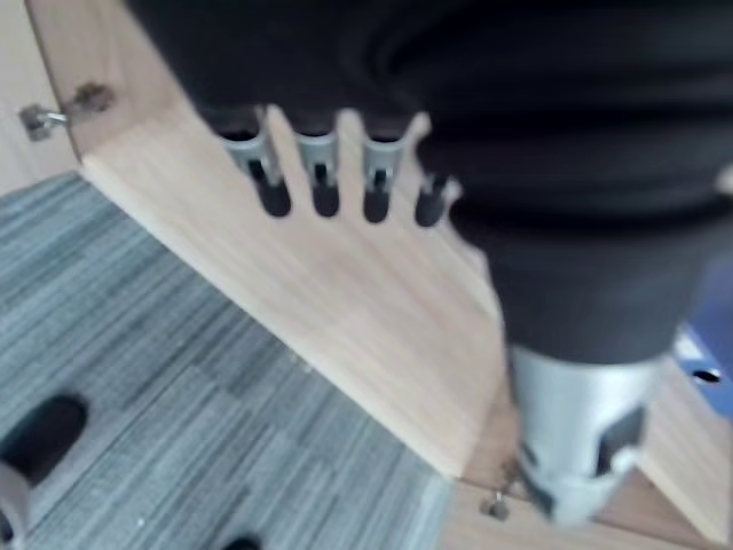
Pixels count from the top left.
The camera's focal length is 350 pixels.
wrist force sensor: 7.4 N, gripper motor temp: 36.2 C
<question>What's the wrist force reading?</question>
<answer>The wrist force sensor reads 7.4 N.</answer>
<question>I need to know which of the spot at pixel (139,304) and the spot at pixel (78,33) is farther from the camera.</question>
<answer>The spot at pixel (139,304)</answer>
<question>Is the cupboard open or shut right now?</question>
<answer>It's open.</answer>
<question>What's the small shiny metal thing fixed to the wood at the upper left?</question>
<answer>A cabinet door hinge</answer>
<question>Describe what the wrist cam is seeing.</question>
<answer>A black and silver robot hand hangs in front of an open light-wood cabinet with a blue object inside, above a grey striped carpet.</answer>
